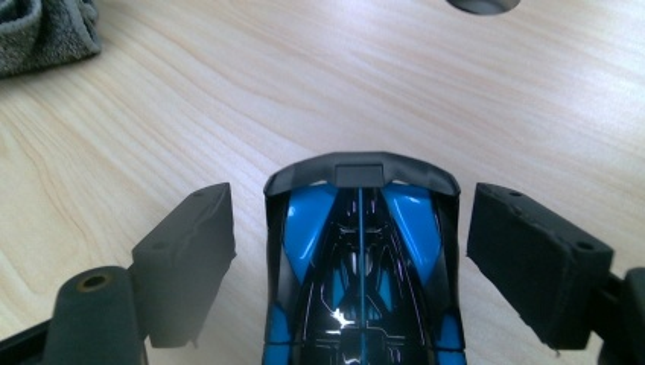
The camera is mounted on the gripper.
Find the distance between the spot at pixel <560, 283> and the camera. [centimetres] 6.5 cm
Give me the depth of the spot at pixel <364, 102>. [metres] 0.174 m
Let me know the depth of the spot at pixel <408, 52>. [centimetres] 18.8 cm
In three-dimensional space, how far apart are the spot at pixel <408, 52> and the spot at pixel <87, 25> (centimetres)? 19.6 cm
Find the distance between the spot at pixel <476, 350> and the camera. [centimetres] 11.8 cm
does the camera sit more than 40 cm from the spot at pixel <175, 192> Nope
